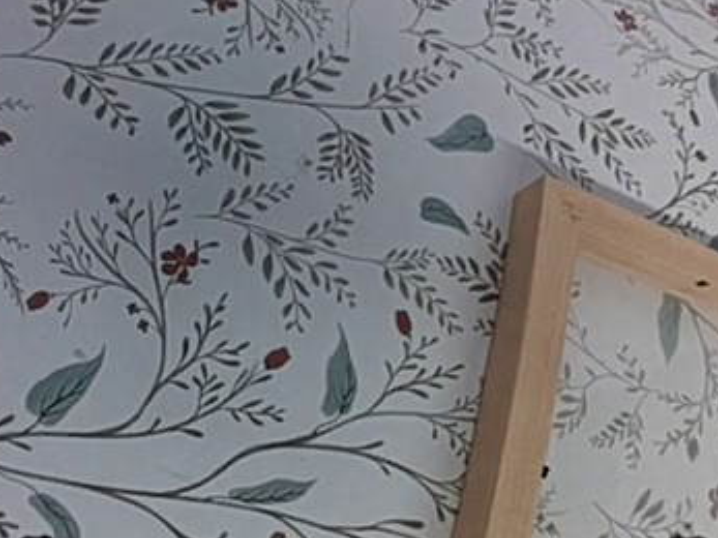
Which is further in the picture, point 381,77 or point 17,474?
point 381,77

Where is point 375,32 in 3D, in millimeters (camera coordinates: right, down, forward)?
(7, -103, 294)

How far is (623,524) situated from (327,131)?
20.5cm

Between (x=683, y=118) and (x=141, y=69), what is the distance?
0.909 feet

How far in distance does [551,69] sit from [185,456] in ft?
0.789

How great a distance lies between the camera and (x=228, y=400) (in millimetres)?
234

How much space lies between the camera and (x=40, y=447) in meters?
0.209

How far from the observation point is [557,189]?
0.894ft

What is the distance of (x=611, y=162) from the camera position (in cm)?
32.0

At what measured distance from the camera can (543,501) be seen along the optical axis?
0.263 metres

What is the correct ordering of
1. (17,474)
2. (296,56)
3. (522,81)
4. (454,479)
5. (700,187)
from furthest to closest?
1. (700,187)
2. (522,81)
3. (296,56)
4. (454,479)
5. (17,474)

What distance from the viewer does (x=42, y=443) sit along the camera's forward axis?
0.210 metres

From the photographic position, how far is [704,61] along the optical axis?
37.1 cm

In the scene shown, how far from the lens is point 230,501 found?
22.6cm

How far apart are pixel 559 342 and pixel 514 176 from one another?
0.263 ft

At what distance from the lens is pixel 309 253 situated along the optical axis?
10.17 inches

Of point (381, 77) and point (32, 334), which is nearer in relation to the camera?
point (32, 334)

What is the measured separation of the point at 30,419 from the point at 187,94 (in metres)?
0.132

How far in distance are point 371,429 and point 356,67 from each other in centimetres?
14.6

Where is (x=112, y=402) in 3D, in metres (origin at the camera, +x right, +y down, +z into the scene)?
(-0.081, 0.045, 0.221)

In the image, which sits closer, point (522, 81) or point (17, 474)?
point (17, 474)

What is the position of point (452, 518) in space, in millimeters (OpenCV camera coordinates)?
(34, 93, 249)

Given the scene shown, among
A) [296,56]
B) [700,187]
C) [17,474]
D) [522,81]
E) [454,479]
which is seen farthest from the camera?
[700,187]
